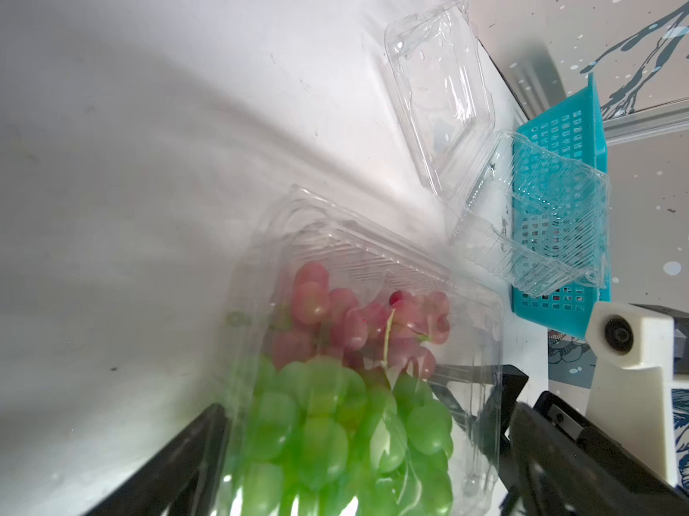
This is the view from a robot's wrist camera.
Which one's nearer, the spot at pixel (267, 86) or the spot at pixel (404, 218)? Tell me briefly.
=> Should be the spot at pixel (267, 86).
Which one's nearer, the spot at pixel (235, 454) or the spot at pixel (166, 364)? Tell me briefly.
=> Should be the spot at pixel (235, 454).
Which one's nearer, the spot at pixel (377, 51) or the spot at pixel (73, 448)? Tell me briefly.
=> Should be the spot at pixel (73, 448).
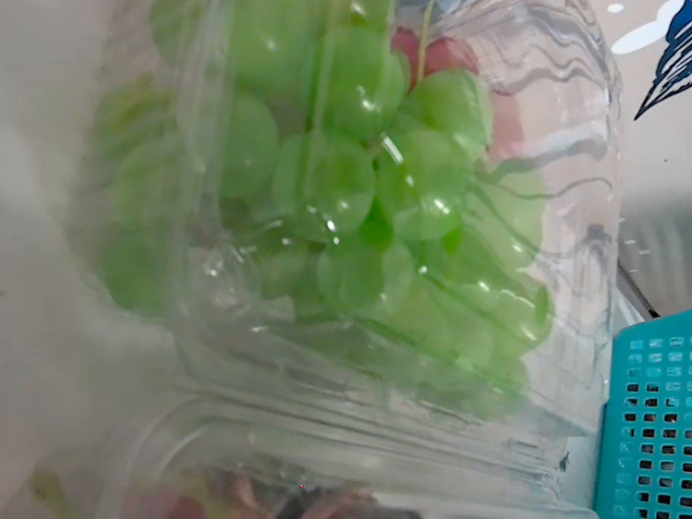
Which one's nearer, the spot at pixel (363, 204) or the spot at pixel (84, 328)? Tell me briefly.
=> Should be the spot at pixel (363, 204).
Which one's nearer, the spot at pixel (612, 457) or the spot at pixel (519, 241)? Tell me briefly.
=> Should be the spot at pixel (519, 241).
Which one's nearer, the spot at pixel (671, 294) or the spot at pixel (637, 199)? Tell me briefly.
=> Should be the spot at pixel (637, 199).
